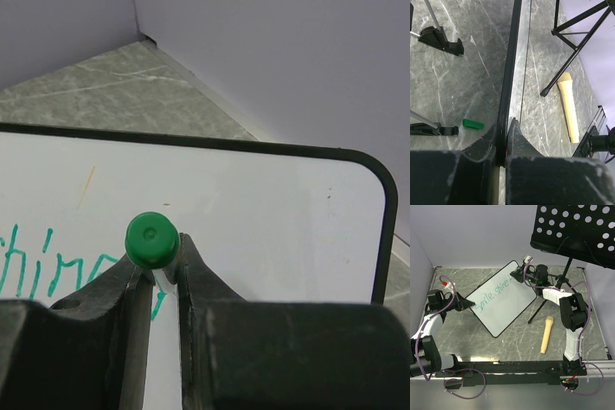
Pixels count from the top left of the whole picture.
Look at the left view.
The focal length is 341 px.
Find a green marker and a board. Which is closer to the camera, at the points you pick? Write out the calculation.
Green marker: pixel (151, 240), depth ≈ 9.5 cm
Board: pixel (266, 211), depth ≈ 18.1 cm
Comparison: 9.5 < 18.1
Closer to the camera: green marker
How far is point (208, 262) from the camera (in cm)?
18.6
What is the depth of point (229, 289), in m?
0.089
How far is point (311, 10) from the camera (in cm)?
34.8
